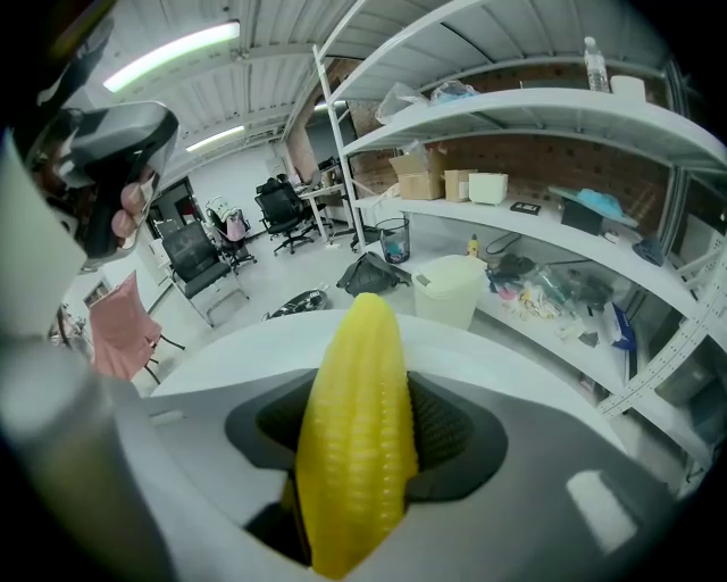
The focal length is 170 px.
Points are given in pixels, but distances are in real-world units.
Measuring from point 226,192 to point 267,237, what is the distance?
6.493 ft

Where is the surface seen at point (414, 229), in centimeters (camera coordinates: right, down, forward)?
(48.8, -59.0, 162.5)

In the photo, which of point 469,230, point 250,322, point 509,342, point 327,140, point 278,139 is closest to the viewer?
point 509,342

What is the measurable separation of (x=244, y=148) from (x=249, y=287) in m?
4.738

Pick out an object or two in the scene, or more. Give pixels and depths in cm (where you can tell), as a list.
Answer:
- white bin [452,289]: 55.8 cm
- white round table [477,359]
- yellow corn cob [356,431]
- black bag [370,272]: 127.9 cm
- tall white shelving rack [534,125]

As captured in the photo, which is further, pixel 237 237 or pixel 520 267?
pixel 237 237

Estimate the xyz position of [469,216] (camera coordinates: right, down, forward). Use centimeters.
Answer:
(42.1, -28.9, 60.1)

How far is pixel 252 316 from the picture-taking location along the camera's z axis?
139.1 centimetres

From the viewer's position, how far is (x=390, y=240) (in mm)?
1112

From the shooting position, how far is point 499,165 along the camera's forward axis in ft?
2.559

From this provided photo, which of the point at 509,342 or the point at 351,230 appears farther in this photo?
the point at 351,230

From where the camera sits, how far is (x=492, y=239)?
1014mm

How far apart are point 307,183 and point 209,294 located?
3.339m

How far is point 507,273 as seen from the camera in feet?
2.559

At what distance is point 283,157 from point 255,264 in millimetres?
4027

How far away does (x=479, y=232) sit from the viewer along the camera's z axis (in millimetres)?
1089

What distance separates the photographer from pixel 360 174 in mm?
2020

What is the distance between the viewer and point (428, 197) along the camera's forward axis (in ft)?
2.589
